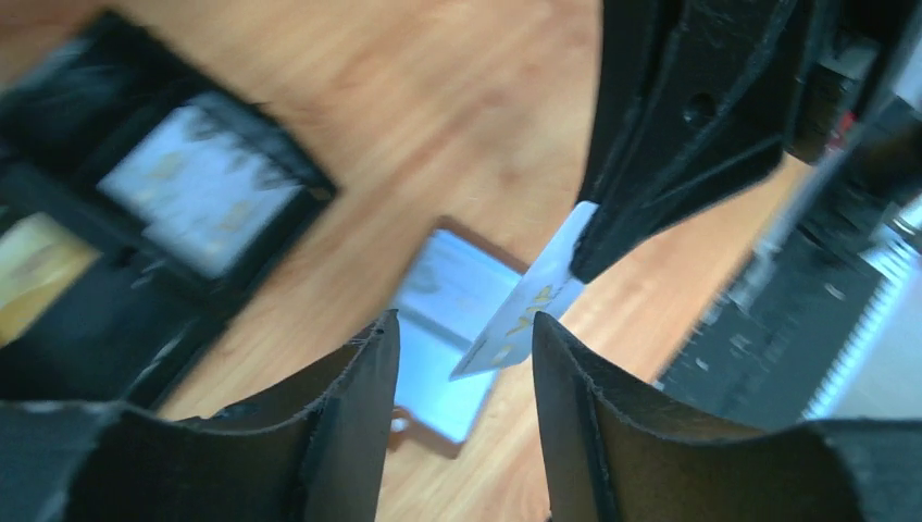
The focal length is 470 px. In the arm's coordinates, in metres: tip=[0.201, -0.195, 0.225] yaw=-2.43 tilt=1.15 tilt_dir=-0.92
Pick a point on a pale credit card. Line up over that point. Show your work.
Pale credit card: pixel (548, 288)
Going straight down, the gripper lands at: (429, 358)
Error right in the image ≈ 0.034 m
Error up in the image ≈ 0.016 m
Image right, in the arm's axes = (cos(yaw), sin(yaw)) = (cos(-2.43), sin(-2.43)) = (-0.757, -0.653)
Image up, in the arm's axes = (-sin(yaw), cos(yaw)) = (0.653, -0.757)
Move = error right × image right + error up × image up = 0.034 × (-0.757, -0.653) + 0.016 × (0.653, -0.757) = (-0.015, -0.034) m
Goal = tip + move = (0.201, -0.195) + (-0.015, -0.034) = (0.186, -0.229) m
Distance to move = √((-0.015)² + (-0.034)²) = 0.037 m
Lined up already (within 0.02 m)? 0.037 ≥ 0.02, so no
